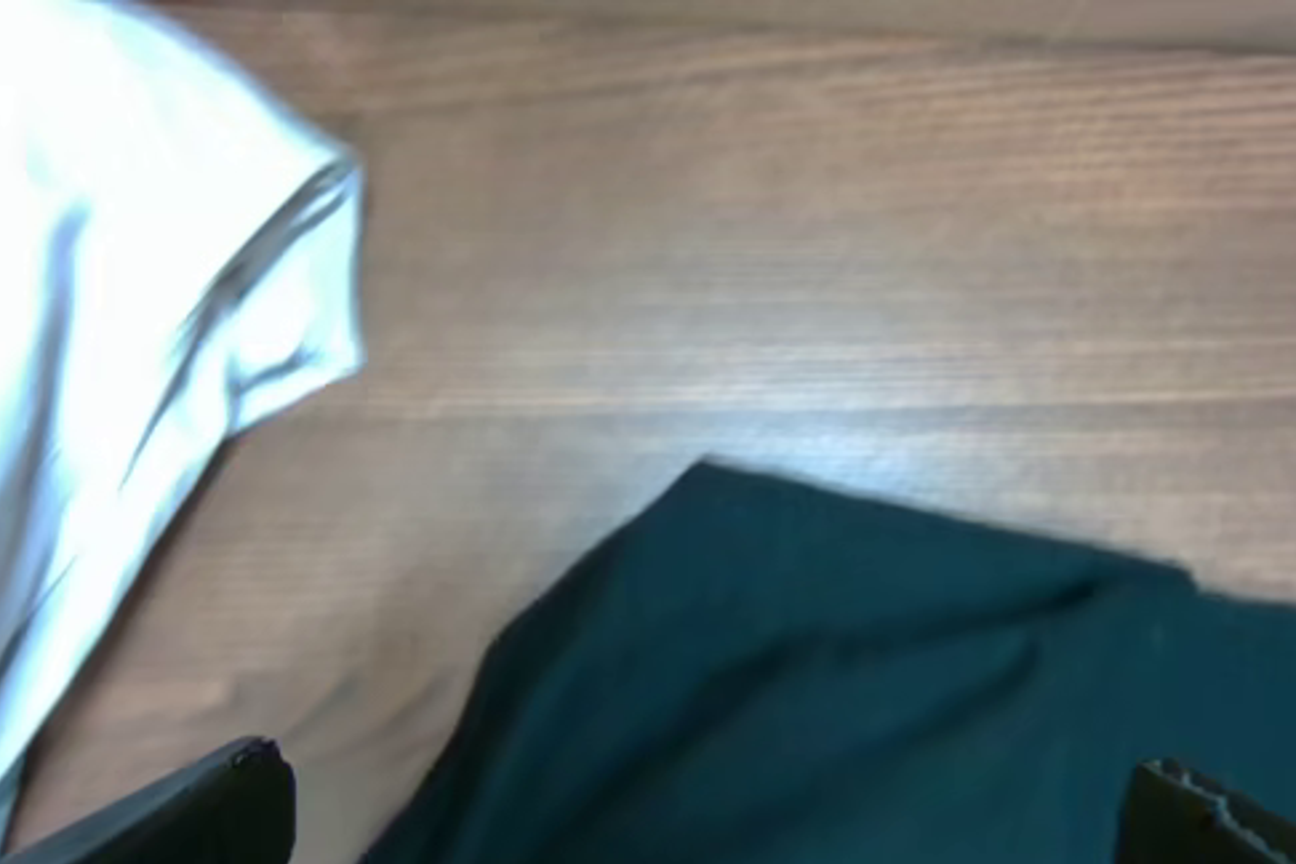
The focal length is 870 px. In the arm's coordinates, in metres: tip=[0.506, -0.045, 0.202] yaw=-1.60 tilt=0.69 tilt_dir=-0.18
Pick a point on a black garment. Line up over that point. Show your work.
Black garment: pixel (825, 705)
Going straight down, the gripper lands at: (630, 714)
Gap right in the image ≈ 0.068 m
Gap up in the image ≈ 0.003 m
Image right, in the arm's axes = (cos(yaw), sin(yaw)) = (cos(-1.60), sin(-1.60)) = (-0.029, -1.000)
Image up, in the arm's axes = (-sin(yaw), cos(yaw)) = (1.000, -0.029)
Move = gap right * image right + gap up * image up = 0.068 * (-0.029, -1.000) + 0.003 * (1.000, -0.029) = (0.001, -0.068) m
Target = tip + move = (0.506, -0.045) + (0.001, -0.068) = (0.507, -0.113) m
Distance to move = sqrt(0.001^2 + (-0.068)^2) = 0.068 m
Lined up before moving (within 0.02 m)? 0.068 >= 0.02, so no
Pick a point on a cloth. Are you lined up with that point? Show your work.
Cloth: pixel (108, 228)
Going straight down, the gripper lands at: (630, 714)
Gap right in the image ≈ -0.152 m
Gap up in the image ≈ 0.132 m
Image right, in the arm's axes = (cos(yaw), sin(yaw)) = (cos(-1.60), sin(-1.60)) = (-0.029, -1.000)
Image up, in the arm's axes = (-sin(yaw), cos(yaw)) = (1.000, -0.029)
Move = gap right * image right + gap up * image up = -0.152 * (-0.029, -1.000) + 0.132 * (1.000, -0.029) = (0.136, 0.148) m
Target = tip + move = (0.506, -0.045) + (0.136, 0.148) = (0.642, 0.103) m
Distance to move = sqrt(0.136^2 + 0.148^2) = 0.201 m
Lined up (within 0.02 m)? 0.201 >= 0.02, so no
